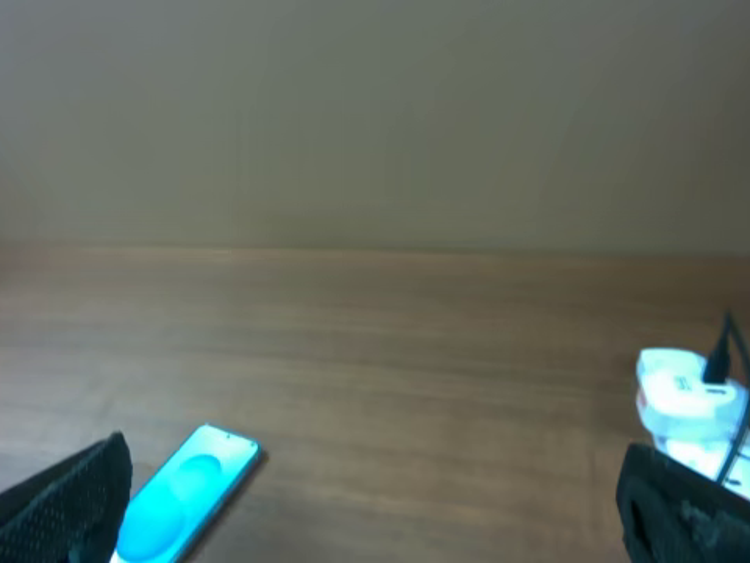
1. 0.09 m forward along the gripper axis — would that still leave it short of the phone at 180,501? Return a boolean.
True
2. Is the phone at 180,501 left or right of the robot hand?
From what I can see, left.
